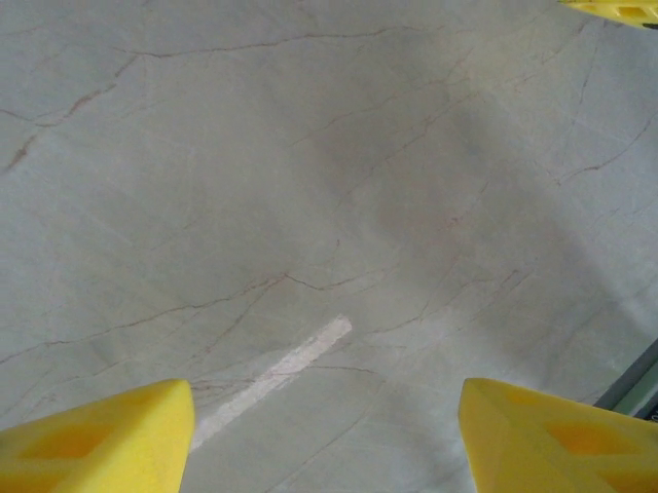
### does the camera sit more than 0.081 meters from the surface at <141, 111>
Yes

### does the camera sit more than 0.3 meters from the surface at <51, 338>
No

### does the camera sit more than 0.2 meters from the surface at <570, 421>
No

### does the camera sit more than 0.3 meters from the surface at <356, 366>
No

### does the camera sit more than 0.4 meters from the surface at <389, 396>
No

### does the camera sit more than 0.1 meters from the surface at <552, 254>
Yes

